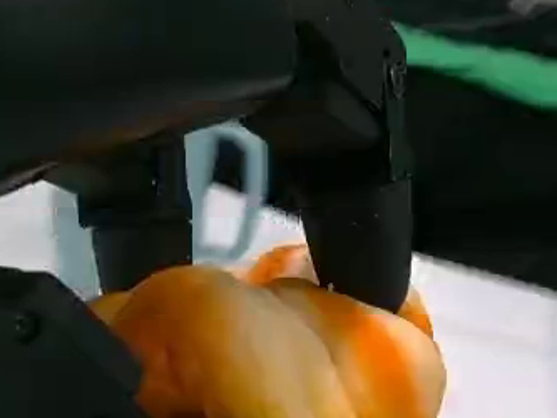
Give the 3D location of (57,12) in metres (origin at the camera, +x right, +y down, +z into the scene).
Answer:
(-0.021, -0.018, 0.065)

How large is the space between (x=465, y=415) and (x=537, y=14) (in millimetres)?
775

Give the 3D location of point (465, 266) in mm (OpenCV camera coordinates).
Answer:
(182, 57, 633)

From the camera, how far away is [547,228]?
604 mm

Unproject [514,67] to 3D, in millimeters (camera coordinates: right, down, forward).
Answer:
(240, -144, 673)

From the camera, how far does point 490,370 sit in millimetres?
315

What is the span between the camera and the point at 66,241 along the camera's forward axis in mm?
323

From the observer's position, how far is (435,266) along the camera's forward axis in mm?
423

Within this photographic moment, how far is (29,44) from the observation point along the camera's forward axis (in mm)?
63

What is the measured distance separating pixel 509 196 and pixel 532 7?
460 millimetres

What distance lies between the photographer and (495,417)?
279 millimetres

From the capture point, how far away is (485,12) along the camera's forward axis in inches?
35.85

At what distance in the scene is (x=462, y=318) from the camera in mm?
360

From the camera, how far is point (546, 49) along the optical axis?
0.826 meters

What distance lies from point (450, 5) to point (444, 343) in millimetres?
719

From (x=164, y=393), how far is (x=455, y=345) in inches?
10.12

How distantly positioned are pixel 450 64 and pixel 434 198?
12.6cm

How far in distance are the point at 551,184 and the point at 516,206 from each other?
0.120ft
